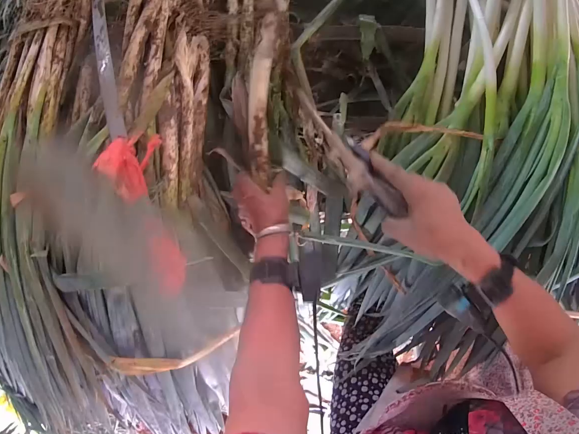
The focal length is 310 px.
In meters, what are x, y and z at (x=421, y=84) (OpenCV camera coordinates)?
(0.219, -0.224, 0.448)

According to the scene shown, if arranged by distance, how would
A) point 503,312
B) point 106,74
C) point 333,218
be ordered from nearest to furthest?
point 503,312 → point 106,74 → point 333,218

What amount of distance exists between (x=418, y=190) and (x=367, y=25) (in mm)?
331

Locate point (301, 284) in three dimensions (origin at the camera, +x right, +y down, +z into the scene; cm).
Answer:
(1.6, 8.9, 40.2)

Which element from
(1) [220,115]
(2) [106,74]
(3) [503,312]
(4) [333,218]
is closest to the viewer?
(3) [503,312]

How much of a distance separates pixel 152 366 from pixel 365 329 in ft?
1.528

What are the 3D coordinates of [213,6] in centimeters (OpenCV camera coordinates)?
(-15.0, -40.8, 48.2)

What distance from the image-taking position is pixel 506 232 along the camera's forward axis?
369mm

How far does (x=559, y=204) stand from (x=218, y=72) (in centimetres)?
63.7

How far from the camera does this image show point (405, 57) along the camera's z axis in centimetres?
68.2

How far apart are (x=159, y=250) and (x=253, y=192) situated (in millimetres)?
158

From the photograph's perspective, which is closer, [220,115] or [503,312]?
[503,312]

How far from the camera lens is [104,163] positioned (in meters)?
0.312

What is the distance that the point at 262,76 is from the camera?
40.0 centimetres

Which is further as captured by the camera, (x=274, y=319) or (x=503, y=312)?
(x=274, y=319)

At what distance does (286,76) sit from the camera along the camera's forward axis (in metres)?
0.508

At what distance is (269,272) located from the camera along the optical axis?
0.390 metres

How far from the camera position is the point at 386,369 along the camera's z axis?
1.822ft

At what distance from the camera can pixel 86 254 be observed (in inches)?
14.53

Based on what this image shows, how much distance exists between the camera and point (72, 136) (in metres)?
0.372

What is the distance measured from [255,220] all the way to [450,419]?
363mm

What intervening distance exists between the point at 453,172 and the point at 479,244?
0.636 feet
